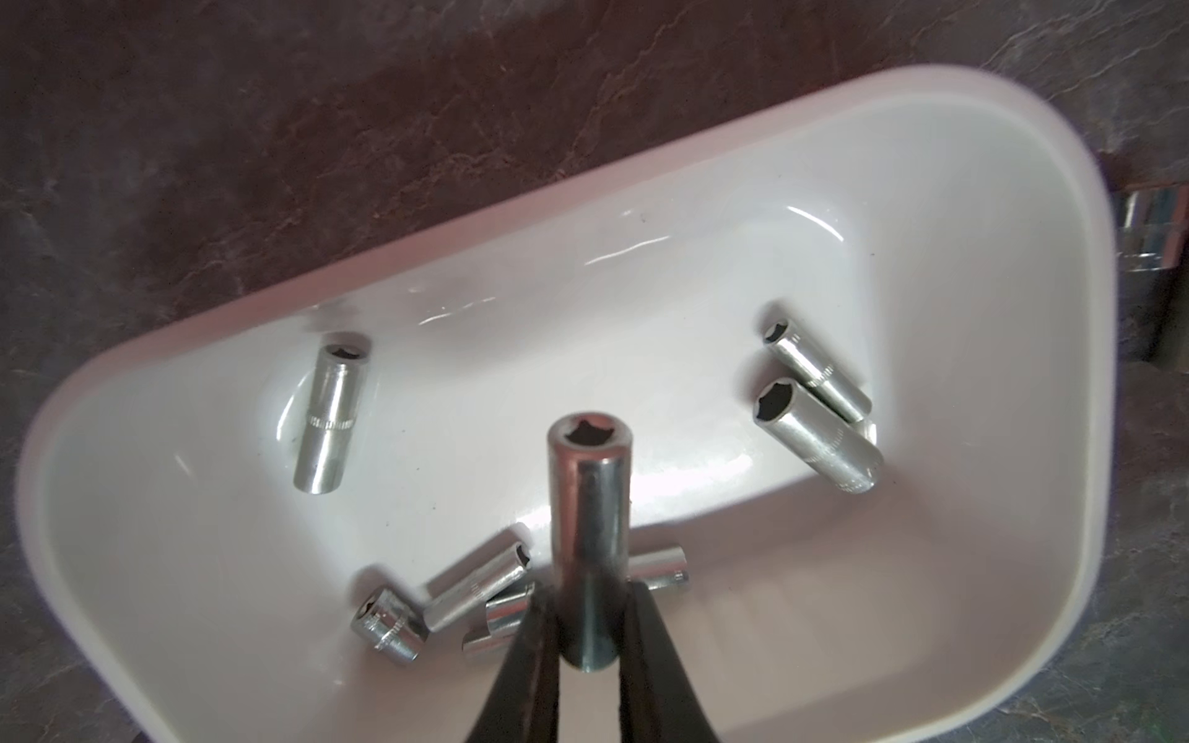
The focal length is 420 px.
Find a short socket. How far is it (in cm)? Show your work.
Location: (386, 623)
Endpoints: (364, 602), (418, 654)
Size in the image = √((418 − 364)² + (654 − 602)²) = 75 px
Real size ≈ 2.9 cm
Distance = focal length × real size ÷ size in the image = 420 × 2.9 ÷ 75 = 16.2 cm
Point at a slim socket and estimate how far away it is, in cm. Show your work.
Location: (794, 416)
Endpoints: (802, 458), (837, 414)
Size in the image = √((837 − 802)² + (458 − 414)²) = 56 px
Real size ≈ 1.9 cm
Distance = focal length × real size ÷ size in the image = 420 × 1.9 ÷ 56 = 14.2 cm
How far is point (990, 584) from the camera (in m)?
0.13
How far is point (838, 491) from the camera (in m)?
0.17
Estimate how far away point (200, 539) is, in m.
0.14
